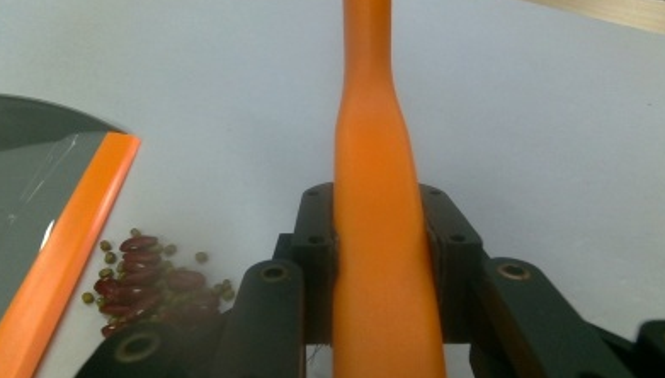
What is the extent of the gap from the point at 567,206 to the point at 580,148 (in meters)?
0.04

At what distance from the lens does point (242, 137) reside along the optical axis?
0.673 feet

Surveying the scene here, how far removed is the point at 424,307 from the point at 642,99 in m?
0.23

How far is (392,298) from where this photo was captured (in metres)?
0.07

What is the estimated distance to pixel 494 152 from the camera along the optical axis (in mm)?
192

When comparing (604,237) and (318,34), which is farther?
(318,34)

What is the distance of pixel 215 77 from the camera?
0.24 meters

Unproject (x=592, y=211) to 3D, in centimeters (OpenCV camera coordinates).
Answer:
(12.0, 1.1, 16.8)

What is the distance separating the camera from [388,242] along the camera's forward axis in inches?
3.27

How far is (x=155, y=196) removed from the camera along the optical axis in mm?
183

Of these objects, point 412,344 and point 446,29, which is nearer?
point 412,344

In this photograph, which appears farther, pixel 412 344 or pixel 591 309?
pixel 591 309

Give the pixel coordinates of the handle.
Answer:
(369, 116)

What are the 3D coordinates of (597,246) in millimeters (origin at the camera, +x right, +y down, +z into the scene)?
(115, 25, 157)

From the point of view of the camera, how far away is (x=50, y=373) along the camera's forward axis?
13.6 cm

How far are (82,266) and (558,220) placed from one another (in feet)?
0.70

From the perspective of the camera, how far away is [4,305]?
15.2 cm

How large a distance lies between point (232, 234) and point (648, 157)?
21.1 centimetres
